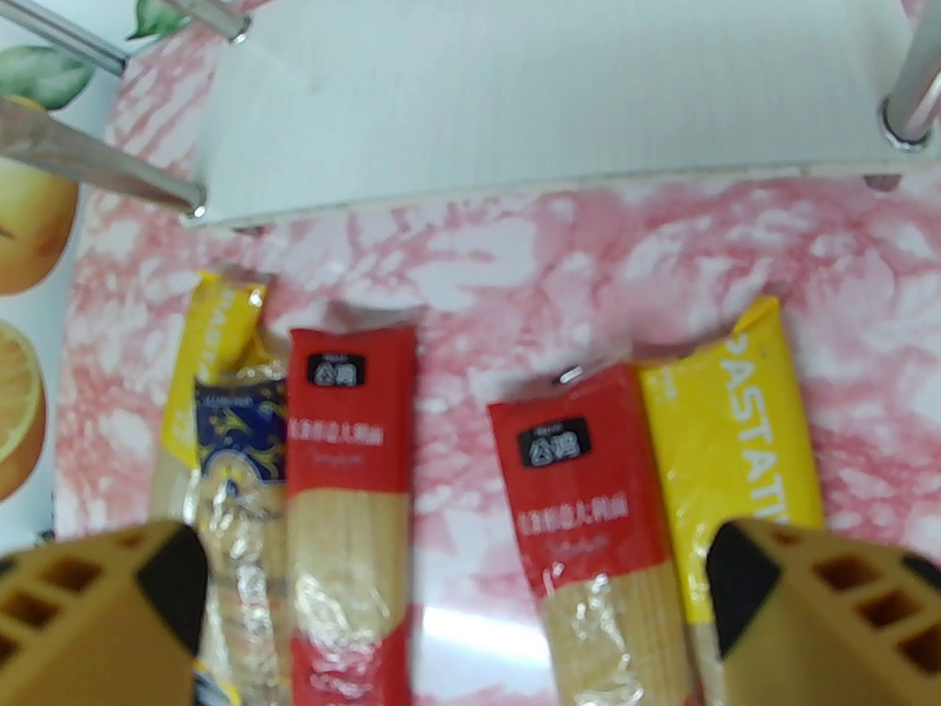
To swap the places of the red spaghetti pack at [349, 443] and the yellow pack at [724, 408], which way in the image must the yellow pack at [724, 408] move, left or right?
left
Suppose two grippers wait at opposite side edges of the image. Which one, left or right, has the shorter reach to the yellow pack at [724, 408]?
right
